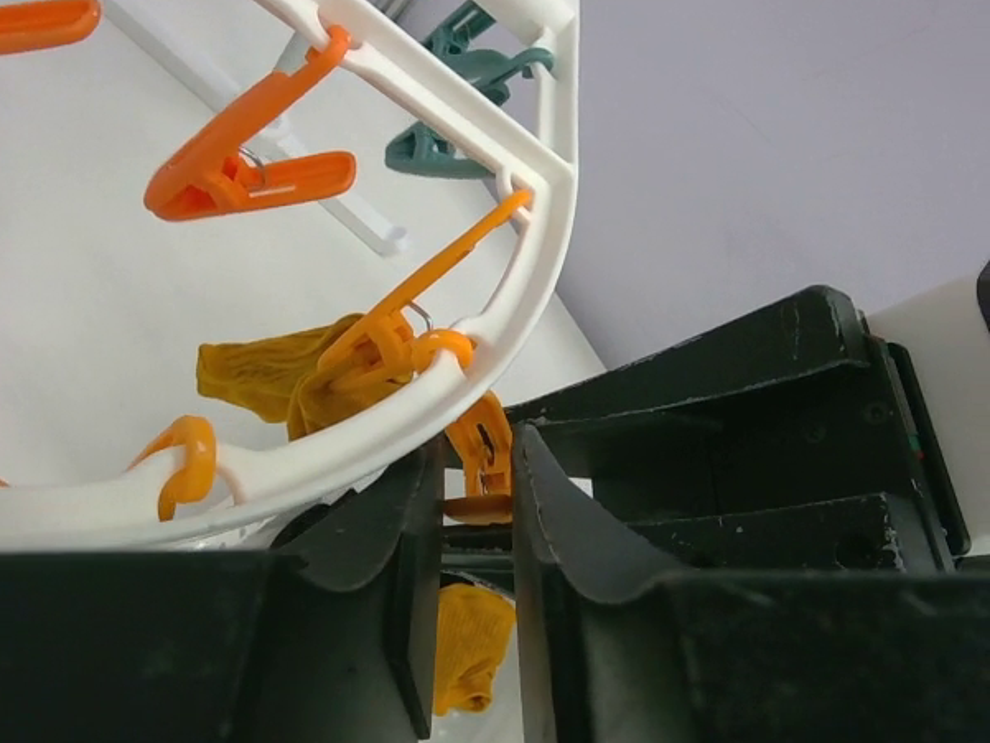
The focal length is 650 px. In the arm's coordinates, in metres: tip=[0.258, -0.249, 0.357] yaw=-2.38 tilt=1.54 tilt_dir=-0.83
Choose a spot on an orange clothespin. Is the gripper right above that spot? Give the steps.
Orange clothespin: at (480, 432)
Spot straight below the gripper: (109, 680)
Gap right in the image ≈ 0.008 m
Gap up in the image ≈ 0.009 m
Image right, in the arm's axes = (cos(yaw), sin(yaw)) = (cos(-2.38), sin(-2.38)) = (-0.724, -0.690)
Image up, in the arm's axes = (-sin(yaw), cos(yaw)) = (0.690, -0.724)
Move = gap right × image right + gap up × image up = 0.008 × (-0.724, -0.690) + 0.009 × (0.690, -0.724) = (0.000, -0.012) m
Target = tip + move = (0.258, -0.249) + (0.000, -0.012) = (0.258, -0.261) m
Length of the move = √(0.000² + (-0.012)²) = 0.012 m
Lined up (within 0.02 m)? 0.012 < 0.02, so yes
